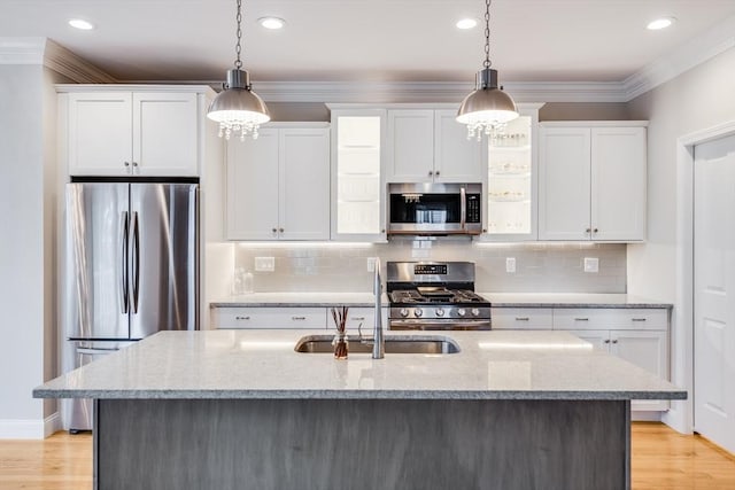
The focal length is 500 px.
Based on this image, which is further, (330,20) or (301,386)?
(330,20)

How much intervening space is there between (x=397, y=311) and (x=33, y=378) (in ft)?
8.67

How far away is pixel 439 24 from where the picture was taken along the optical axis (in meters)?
3.22

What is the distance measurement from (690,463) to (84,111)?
4.78 meters

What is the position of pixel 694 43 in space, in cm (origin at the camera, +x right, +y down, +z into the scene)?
(224, -138, 343)

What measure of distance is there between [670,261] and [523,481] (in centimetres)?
271

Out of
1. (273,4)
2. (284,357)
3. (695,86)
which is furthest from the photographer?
(695,86)

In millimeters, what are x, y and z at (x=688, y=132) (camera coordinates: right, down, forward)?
(2302, -807, 3596)

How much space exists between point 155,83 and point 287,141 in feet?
4.47

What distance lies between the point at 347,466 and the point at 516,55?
316cm

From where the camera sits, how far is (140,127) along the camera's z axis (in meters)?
3.68

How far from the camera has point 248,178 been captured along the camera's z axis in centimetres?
415

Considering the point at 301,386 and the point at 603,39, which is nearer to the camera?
the point at 301,386

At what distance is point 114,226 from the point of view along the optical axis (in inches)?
140

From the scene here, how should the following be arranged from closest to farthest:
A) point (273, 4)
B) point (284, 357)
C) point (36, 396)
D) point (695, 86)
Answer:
point (36, 396) < point (284, 357) < point (273, 4) < point (695, 86)

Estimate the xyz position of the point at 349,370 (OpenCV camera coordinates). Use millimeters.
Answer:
(-67, 468, 1874)

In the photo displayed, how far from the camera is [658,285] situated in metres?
3.95

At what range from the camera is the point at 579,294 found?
4.39m

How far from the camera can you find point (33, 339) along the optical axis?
355cm

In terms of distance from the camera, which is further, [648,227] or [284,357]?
[648,227]

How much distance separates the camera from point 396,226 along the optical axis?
162 inches

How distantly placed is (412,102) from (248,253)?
6.44ft

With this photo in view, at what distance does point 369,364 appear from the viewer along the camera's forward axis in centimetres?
197
